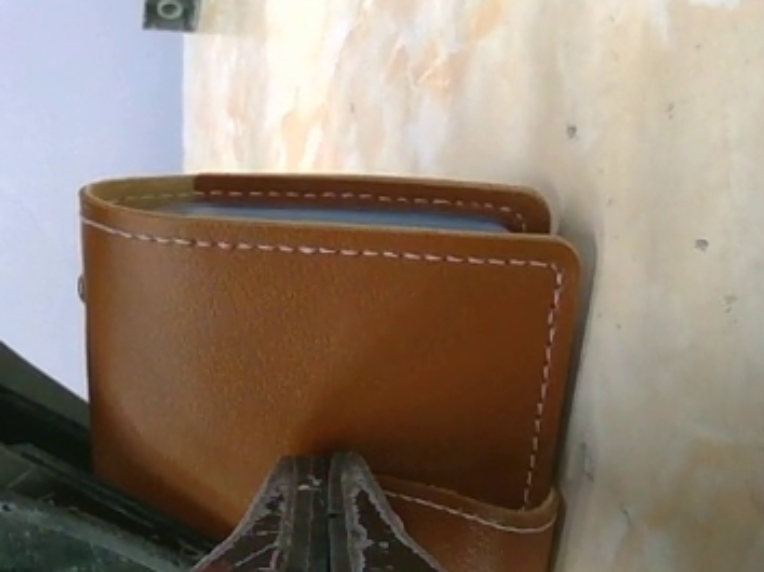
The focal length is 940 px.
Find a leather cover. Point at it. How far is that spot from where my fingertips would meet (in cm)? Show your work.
Where the fingertips would meet: at (329, 470), depth ≈ 14.9 cm
Leather cover: at (288, 335), depth ≈ 13.8 cm
Ahead = object depth - fingertip depth = 13.8 - 14.9 = -1.1 cm
Right of the fingertips ≈ -0.6 cm
Down from the fingertips ≈ -2.1 cm
Distance = √(ahead² + right² + down²) = √((-1.1)² + (-0.6)² + (-2.1)²) = 2.4 cm
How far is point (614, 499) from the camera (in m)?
0.13
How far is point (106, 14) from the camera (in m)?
0.64
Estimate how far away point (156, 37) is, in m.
0.66
